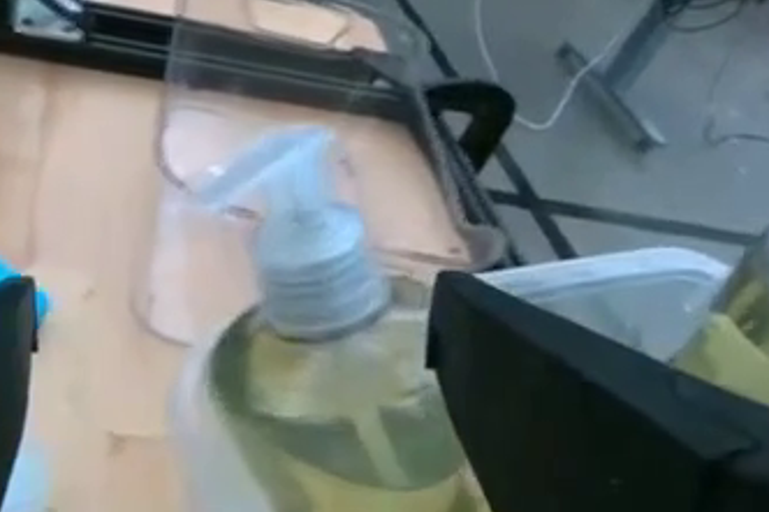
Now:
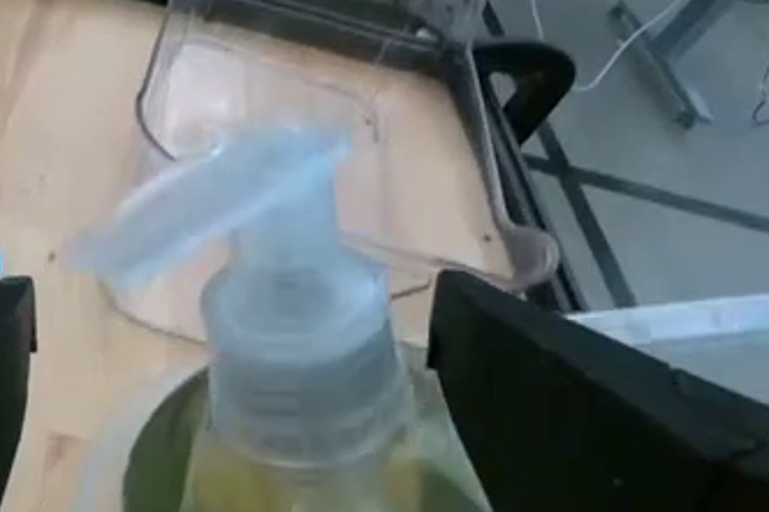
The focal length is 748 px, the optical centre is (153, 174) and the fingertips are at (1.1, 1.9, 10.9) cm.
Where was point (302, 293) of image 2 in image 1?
[310, 224]
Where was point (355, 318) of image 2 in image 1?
[344, 236]
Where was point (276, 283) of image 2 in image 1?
[294, 219]
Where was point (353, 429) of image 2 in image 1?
[351, 314]
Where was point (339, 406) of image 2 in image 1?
[340, 298]
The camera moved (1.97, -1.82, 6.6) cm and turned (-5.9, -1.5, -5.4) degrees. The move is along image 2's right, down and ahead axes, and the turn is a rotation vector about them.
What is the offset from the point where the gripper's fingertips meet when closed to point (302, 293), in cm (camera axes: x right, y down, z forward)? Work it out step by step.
Same point in image 1: (310, 224)
Lens distortion: small
Without the rotation = (310, 224) rotated by (5.9, 1.5, 5.4) degrees = (328, 163)
Shift in y = 163 − 293 = -130 px
Pixels from centre = 163 − 174 = -11 px
Depth = (focal length × move down − pixels from centre × move ahead) / shift = (748 × (-1.82) − (-11) × 6.6) / (-130) = (-1361.36 − (-72.6)) / (-130) = -1288.76 / (-130) = 9.9 cm
Right of the camera = (x − centre x) × depth / focal length = (302 − 153) × 9.9 / 748 = 2.0 cm
Down from the camera = (y − centre y) × depth / focal length = (293 − 174) × 9.9 / 748 = 1.6 cm
From the fingertips = (right, down, depth) − fingertips = (2.0, 1.6, 9.9) − (1.1, 1.9, 10.9) = (0.9, -0.3, -1.0) cm
Is that point where the fingertips would close? yes
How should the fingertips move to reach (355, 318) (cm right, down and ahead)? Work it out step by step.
Same point in image 1: (344, 236)
Lens distortion: small
Without the rotation = (344, 236) rotated by (5.9, 1.5, 5.4) degrees = (361, 178)
Shift in y = 178 − 318 = -140 px
Pixels from centre = 178 − 174 = 4 px
Depth = (focal length × move down − pixels from centre × move ahead) / shift = (748 × (-1.82) − 4 × 6.6) / (-140) = (-1361.36 − 26.4) / (-140) = -1387.76 / (-140) = 9.9 cm
Right of the camera = (x − centre x) × depth / focal length = (355 − 153) × 9.9 / 748 = 2.7 cm
Down from the camera = (y − centre y) × depth / focal length = (318 − 174) × 9.9 / 748 = 1.9 cm
From the fingertips = (right, down, depth) − fingertips = (2.7, 1.9, 9.9) − (1.1, 1.9, 10.9) = (1.6, 0.0, -1.0) cm
Is that point where the fingertips would close? yes
